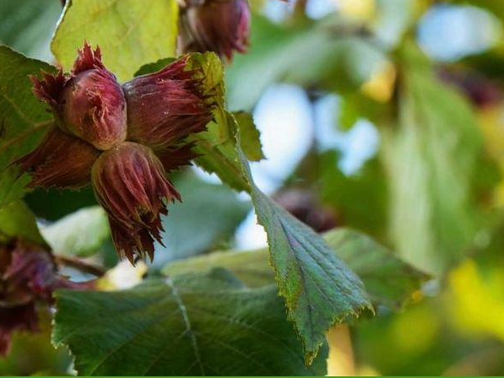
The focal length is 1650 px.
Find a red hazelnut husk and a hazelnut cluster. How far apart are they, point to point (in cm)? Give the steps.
Red hazelnut husk: at (133, 197), depth ~ 39.8 cm
Hazelnut cluster: at (119, 140), depth ~ 40.5 cm
Gap across the image ~ 1.4 cm
Depth gap = 40.5 - 39.8 = 0.7 cm
Straight-line distance = sqrt(gap across the image**2 + depth gap**2) = sqrt(1.4**2 + 0.7**2) = 1.6 cm
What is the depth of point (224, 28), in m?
0.49
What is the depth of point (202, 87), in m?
0.41
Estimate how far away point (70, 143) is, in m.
0.41
